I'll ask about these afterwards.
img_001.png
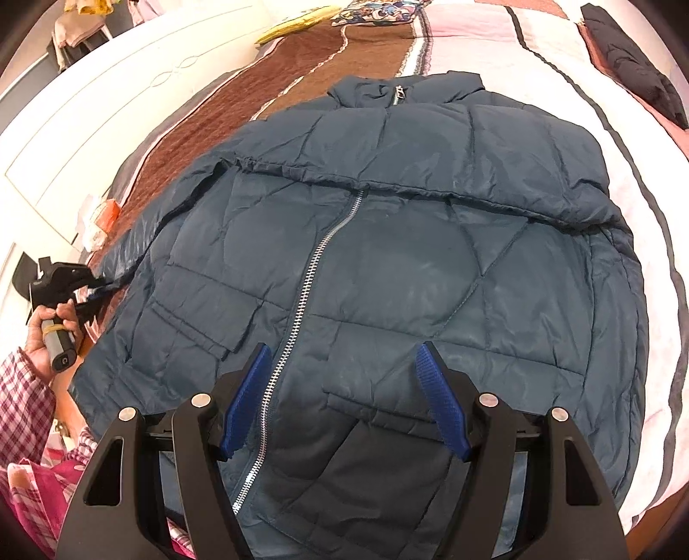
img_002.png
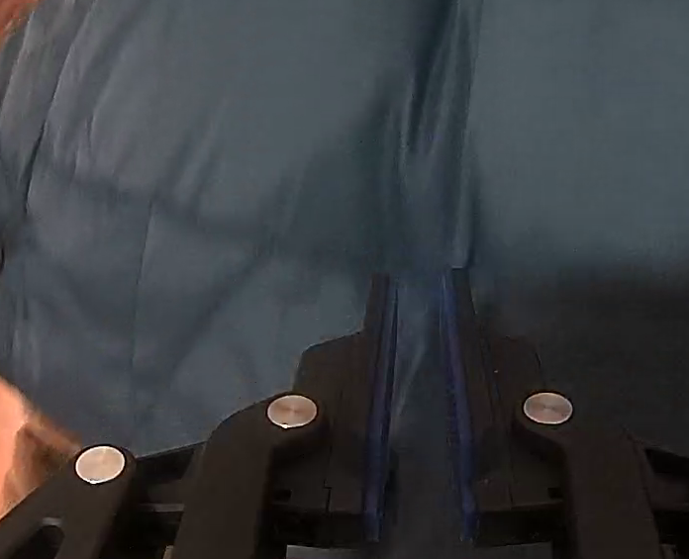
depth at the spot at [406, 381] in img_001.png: 14 centimetres
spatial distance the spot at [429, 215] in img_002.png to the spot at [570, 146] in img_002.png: 4 centimetres
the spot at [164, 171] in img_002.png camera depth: 21 centimetres
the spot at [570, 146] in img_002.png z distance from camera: 14 centimetres
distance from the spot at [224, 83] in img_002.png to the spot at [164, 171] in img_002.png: 4 centimetres
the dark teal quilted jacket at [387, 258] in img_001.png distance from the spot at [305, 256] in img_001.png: 6 centimetres
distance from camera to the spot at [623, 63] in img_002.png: 13 centimetres
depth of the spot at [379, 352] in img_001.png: 15 centimetres
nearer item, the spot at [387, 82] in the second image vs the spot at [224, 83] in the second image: The spot at [387, 82] in the second image
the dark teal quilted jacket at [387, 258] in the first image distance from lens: 18 centimetres
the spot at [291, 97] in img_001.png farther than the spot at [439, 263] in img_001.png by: 35 centimetres
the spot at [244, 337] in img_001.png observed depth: 19 centimetres
